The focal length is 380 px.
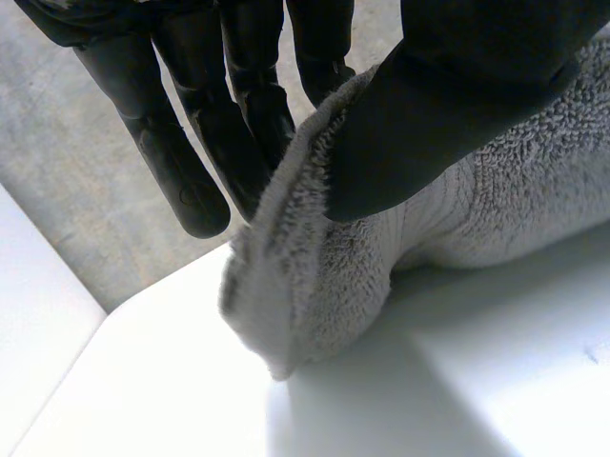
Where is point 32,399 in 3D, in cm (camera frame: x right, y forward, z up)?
(-31.3, 42.5, -19.3)

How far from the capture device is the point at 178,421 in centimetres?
29.0

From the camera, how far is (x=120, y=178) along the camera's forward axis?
1.930ft

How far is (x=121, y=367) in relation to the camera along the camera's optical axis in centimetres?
42.0

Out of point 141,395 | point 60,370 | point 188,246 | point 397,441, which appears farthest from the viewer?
point 188,246

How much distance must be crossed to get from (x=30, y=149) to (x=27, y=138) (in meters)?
0.017

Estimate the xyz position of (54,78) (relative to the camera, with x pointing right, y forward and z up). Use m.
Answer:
(-0.365, 0.538, 0.223)

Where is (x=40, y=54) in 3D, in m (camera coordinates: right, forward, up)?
(-0.378, 0.528, 0.253)

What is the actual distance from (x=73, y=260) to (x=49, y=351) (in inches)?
6.85

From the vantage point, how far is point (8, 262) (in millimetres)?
494

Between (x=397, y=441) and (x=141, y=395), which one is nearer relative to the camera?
(x=397, y=441)

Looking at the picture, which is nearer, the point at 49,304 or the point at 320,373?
the point at 320,373

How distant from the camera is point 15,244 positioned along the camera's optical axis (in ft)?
1.708

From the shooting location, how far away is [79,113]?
555 millimetres

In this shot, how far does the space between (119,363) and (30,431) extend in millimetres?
103

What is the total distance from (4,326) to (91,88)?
0.346 m

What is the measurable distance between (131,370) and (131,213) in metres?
0.287

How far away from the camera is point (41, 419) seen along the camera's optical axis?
1.333ft

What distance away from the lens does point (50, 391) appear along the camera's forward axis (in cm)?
44.7

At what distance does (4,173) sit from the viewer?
1.825 feet

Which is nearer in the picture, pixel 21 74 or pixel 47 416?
pixel 47 416

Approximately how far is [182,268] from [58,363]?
0.724ft

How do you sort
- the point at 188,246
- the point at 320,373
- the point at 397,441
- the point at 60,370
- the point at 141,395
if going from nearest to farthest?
the point at 397,441
the point at 320,373
the point at 141,395
the point at 60,370
the point at 188,246
